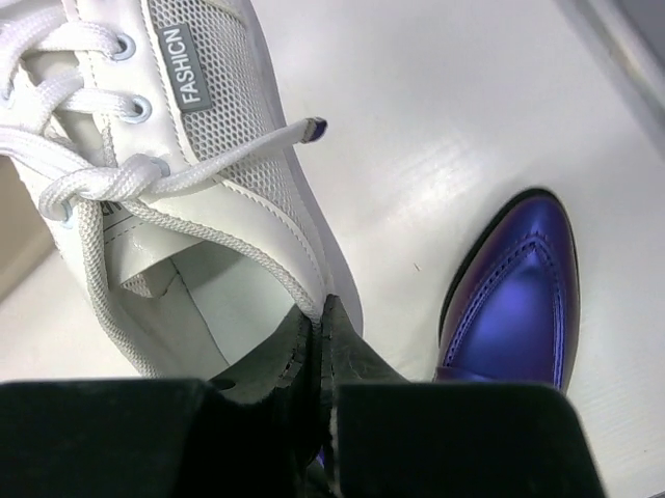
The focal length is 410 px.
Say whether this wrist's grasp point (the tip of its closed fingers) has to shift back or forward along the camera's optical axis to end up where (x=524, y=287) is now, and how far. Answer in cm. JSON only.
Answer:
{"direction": "forward", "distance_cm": 12.2}

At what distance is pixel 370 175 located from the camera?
33.8 cm

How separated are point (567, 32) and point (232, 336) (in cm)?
32.2

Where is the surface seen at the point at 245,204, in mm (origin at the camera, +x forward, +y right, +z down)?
(120, -26, -14)

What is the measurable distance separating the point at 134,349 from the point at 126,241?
41 millimetres

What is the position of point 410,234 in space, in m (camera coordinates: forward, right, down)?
(0.335, 0.062, -0.014)

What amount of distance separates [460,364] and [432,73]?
0.732ft

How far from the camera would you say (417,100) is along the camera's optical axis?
0.33 metres

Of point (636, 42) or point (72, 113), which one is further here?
point (636, 42)

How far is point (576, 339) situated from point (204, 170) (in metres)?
0.28

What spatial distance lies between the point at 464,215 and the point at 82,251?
0.902 ft

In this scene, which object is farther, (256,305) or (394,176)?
(394,176)

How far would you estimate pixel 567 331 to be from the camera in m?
0.28

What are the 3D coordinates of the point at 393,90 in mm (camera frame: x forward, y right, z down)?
(330, 47, -130)

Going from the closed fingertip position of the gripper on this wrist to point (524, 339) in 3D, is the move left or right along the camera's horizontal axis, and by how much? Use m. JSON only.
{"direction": "right", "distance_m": 0.131}

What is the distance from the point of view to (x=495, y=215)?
318 millimetres

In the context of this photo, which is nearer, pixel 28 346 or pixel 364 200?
pixel 364 200

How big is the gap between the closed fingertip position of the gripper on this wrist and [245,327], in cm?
3.9

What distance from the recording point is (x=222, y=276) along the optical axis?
163 millimetres

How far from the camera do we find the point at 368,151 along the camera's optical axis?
337 mm

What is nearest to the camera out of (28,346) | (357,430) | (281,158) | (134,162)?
(357,430)

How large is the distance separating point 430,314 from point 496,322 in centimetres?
7.0

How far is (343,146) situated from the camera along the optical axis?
0.34 meters

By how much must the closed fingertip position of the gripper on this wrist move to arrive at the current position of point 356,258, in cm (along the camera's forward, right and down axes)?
(19.6, 2.4, -1.3)

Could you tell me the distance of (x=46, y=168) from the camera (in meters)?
0.11

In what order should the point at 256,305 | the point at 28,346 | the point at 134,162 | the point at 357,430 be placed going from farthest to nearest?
the point at 28,346 > the point at 256,305 > the point at 134,162 > the point at 357,430

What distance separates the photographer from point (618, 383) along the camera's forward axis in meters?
0.31
